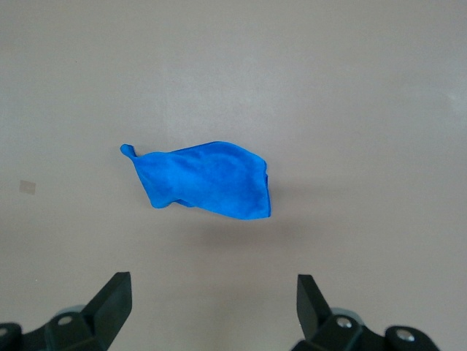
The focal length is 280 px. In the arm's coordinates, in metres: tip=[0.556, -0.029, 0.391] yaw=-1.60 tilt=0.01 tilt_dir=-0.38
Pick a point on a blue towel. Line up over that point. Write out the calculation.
Blue towel: at (217, 177)
Where the gripper would land: (226, 187)
Gap right in the image ≈ -0.017 m
Gap up in the image ≈ 0.020 m
Image right, in the arm's axes = (cos(yaw), sin(yaw)) = (cos(-1.60), sin(-1.60)) = (-0.029, -1.000)
Image up, in the arm's axes = (-sin(yaw), cos(yaw)) = (1.000, -0.029)
Move = gap right × image right + gap up × image up = -0.017 × (-0.029, -1.000) + 0.020 × (1.000, -0.029) = (0.020, 0.016) m
New position = tip + move = (0.556, -0.029) + (0.020, 0.016) = (0.576, -0.013) m
Length of the move = √(0.020² + 0.016²) = 0.026 m
Already lined up (within 0.02 m)? 0.026 ≥ 0.02, so no
